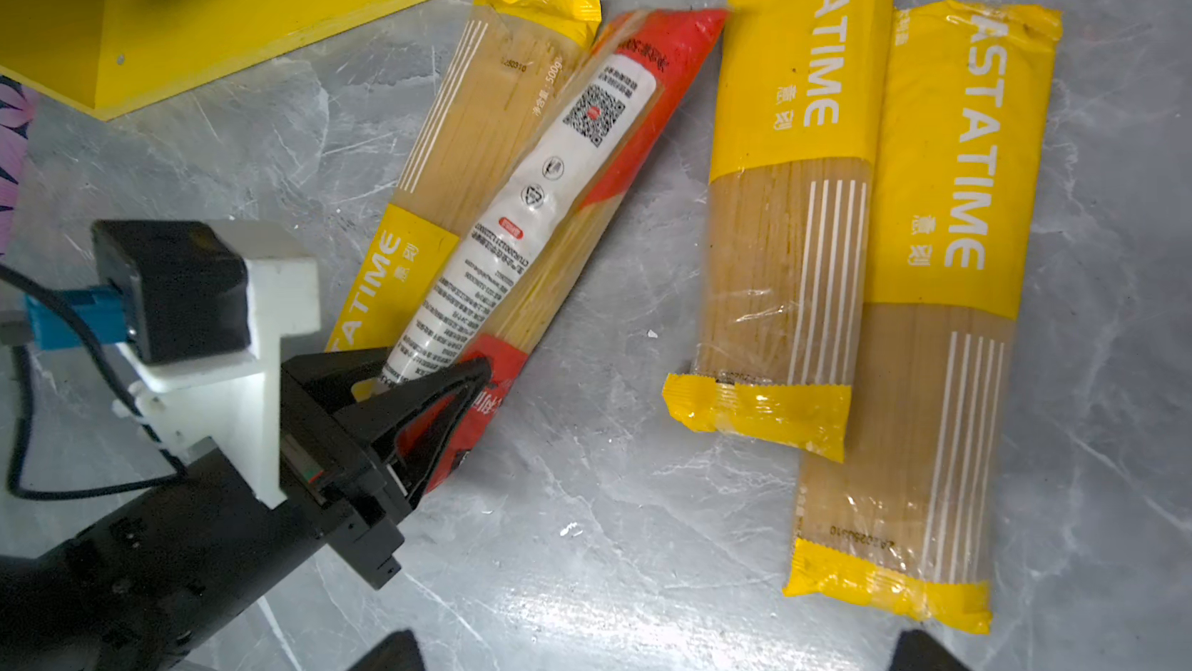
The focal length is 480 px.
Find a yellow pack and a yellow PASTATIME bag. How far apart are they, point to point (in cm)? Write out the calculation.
Yellow pack: at (529, 31), depth ≈ 28.8 cm
Yellow PASTATIME bag: at (805, 51), depth ≈ 23.0 cm
Gap across the image ≈ 15.5 cm
Depth gap = 28.8 - 23.0 = 5.8 cm
Straight-line distance = √(gap across the image² + depth gap²) = √(15.5² + 5.8²) = 16.5 cm
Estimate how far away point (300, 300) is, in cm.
15.3
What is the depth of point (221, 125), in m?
0.393
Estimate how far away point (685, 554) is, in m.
0.254
